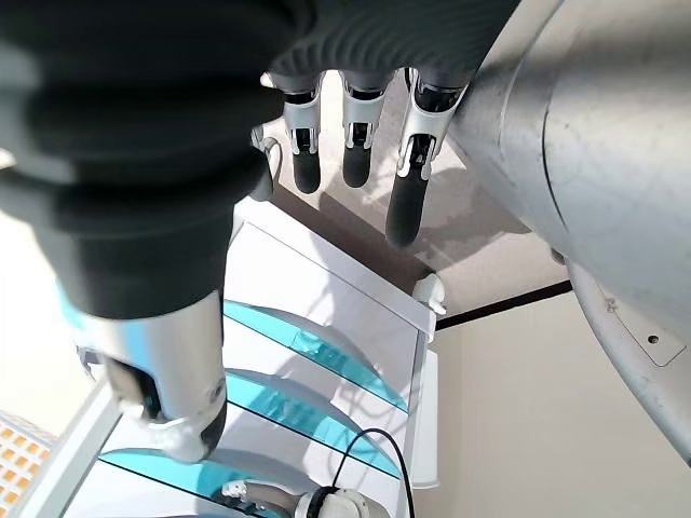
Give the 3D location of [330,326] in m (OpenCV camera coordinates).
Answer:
(-0.018, 0.131, 0.659)

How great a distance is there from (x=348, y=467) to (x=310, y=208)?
59.8cm

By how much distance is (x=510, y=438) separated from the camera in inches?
28.86

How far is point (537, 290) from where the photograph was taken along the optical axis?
35.48 inches

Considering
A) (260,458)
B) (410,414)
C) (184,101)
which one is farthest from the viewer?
(410,414)

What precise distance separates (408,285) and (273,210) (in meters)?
0.504

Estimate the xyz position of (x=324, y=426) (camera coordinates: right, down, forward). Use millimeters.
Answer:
(-27, 287, 575)

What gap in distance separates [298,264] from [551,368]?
24.14 inches

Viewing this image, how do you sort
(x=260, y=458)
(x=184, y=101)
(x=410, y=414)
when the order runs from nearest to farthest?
(x=184, y=101) → (x=260, y=458) → (x=410, y=414)

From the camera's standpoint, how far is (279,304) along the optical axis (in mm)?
615

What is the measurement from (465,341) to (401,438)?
0.434 meters

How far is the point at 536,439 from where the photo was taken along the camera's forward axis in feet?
2.266

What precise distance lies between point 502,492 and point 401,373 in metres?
0.307

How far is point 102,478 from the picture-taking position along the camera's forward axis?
408mm

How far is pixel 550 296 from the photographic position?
0.862 m

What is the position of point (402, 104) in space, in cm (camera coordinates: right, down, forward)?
(12.2, -30.7, 65.3)

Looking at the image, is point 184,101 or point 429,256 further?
point 429,256

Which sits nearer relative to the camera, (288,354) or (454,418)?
(288,354)

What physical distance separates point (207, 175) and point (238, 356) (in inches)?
21.19

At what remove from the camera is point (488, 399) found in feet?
2.714

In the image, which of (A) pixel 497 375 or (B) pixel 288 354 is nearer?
(B) pixel 288 354

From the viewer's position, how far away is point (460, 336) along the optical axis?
102.1 cm

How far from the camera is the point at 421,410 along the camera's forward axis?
30.30 inches
